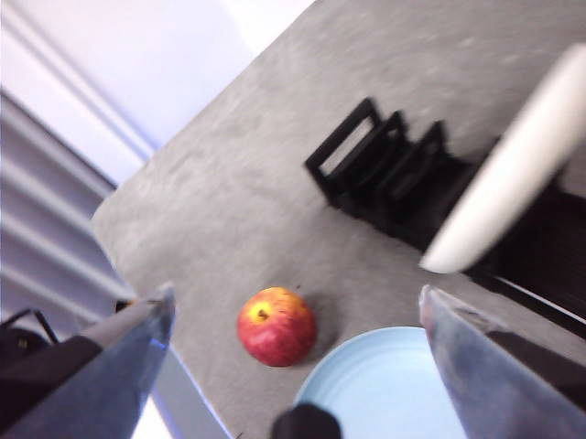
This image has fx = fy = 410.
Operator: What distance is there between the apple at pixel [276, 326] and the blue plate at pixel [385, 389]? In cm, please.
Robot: 10.8
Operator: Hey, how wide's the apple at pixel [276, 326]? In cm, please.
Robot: 7.7
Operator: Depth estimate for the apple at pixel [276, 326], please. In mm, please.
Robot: 376
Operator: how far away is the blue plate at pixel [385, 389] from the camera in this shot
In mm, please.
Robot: 359
